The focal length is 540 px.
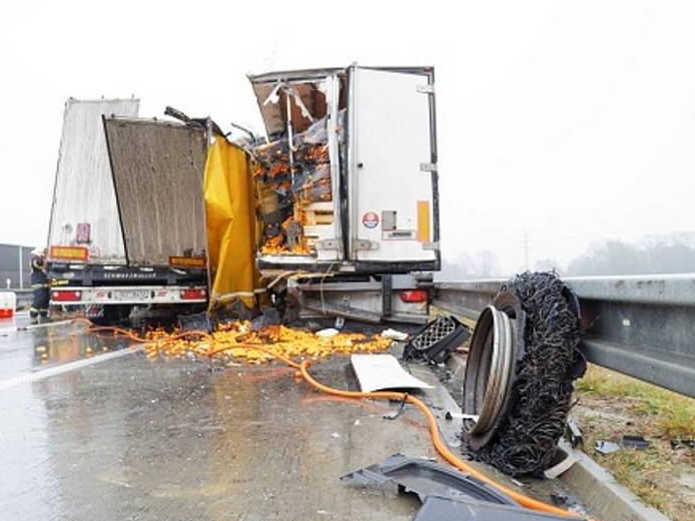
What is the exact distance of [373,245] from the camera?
687 centimetres

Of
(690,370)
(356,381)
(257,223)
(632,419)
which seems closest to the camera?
(690,370)

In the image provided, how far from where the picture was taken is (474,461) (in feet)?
8.24

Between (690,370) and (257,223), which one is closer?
(690,370)

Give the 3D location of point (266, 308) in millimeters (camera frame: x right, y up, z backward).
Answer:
(-1224, -726, -8053)

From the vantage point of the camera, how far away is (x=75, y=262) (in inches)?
345

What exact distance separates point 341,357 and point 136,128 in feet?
16.6

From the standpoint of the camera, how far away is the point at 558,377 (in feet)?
7.46

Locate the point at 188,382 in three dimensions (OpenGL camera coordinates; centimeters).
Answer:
(-130, -100, -436)

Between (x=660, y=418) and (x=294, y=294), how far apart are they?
4.96 meters

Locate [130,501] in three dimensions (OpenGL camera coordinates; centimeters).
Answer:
(-83, -92, -203)

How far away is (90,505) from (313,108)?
679 cm

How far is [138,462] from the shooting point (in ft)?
8.08

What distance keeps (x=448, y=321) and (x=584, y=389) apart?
1.43 meters

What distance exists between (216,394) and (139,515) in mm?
2006

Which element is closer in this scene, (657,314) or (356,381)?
(657,314)

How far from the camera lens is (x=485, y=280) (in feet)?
14.1

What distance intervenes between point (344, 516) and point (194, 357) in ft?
13.5

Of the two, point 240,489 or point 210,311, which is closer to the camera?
point 240,489

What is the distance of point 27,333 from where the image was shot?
8.59m

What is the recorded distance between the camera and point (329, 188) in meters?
7.05

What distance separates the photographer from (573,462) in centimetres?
243

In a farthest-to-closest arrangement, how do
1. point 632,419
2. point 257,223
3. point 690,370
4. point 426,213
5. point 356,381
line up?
1. point 257,223
2. point 426,213
3. point 356,381
4. point 632,419
5. point 690,370
